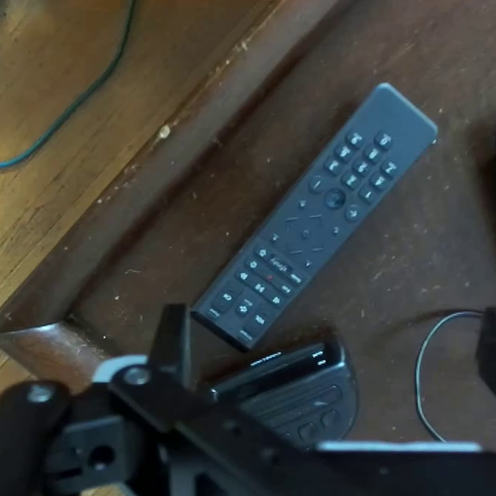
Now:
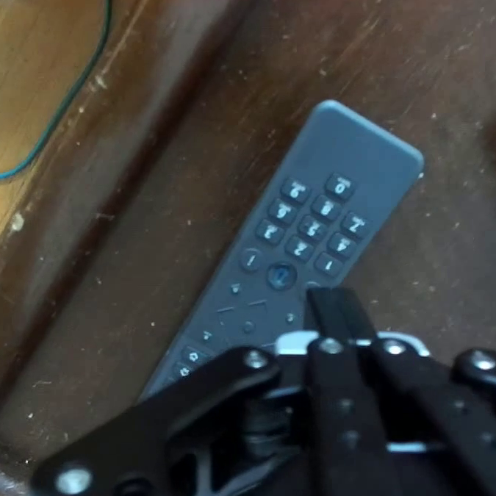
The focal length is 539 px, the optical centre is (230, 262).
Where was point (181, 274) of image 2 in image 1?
[255, 198]
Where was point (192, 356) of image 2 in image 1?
[262, 252]
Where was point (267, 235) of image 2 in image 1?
[331, 167]
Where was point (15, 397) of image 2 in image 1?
[107, 281]
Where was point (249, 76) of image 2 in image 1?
[327, 64]
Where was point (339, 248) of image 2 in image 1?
[377, 183]
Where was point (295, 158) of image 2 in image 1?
[358, 118]
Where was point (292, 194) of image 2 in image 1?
[353, 141]
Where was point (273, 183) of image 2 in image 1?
[340, 133]
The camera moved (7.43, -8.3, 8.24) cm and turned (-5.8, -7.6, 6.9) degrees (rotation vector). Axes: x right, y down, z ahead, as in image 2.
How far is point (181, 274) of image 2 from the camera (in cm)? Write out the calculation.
Match in image 1: (255, 198)
Lens distortion: small
With the camera's turn undone = (255, 198) rotated by (5.8, 7.6, -6.9) degrees = (317, 133)
Shift in y = 133 − 274 = -141 px
Pixels from centre = 133 − 262 = -129 px
Depth = (focal length × move down − pixels from centre × move ahead) ÷ shift = (539 × (-8.3) − (-129) × 8.24) ÷ (-141) = (-4473.7 − (-1062.96)) ÷ (-141) = -3410.74 ÷ (-141) = 24.2 cm
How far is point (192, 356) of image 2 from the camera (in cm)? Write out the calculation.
Match in image 1: (262, 252)
Lens distortion: small
With the camera's turn undone = (262, 252) rotated by (5.8, 7.6, -6.9) degrees = (330, 188)
Shift in y = 188 − 356 = -168 px
Pixels from centre = 188 − 262 = -74 px
Depth = (focal length × move down − pixels from centre × move ahead) ÷ shift = (539 × (-8.3) − (-74) × 8.24) ÷ (-168) = (-4473.7 − (-609.76)) ÷ (-168) = -3863.94 ÷ (-168) = 23.0 cm
